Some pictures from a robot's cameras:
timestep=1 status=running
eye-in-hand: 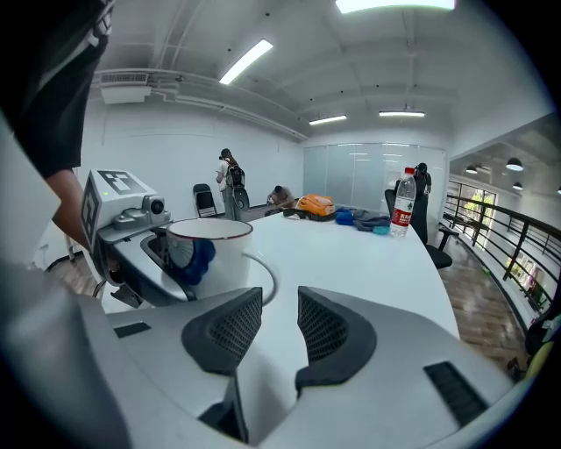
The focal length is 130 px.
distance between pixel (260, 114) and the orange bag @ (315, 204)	4.30 m
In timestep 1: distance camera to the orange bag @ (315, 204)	0.55 m
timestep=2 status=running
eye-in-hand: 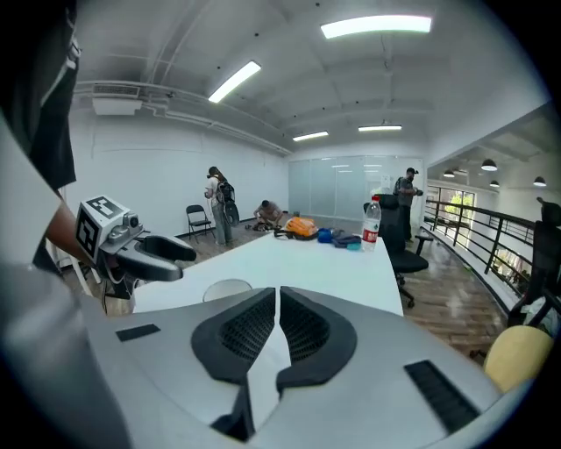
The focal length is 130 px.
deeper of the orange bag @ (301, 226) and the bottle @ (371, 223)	the orange bag
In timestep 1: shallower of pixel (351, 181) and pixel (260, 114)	pixel (260, 114)
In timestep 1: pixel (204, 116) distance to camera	2.57 m
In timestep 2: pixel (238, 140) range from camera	3.84 m
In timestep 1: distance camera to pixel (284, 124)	4.07 m
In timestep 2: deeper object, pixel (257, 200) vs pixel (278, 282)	pixel (257, 200)
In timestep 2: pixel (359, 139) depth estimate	3.93 m
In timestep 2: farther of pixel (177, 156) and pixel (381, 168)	pixel (381, 168)
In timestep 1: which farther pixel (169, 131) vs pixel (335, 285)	pixel (169, 131)
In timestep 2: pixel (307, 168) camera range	5.28 m
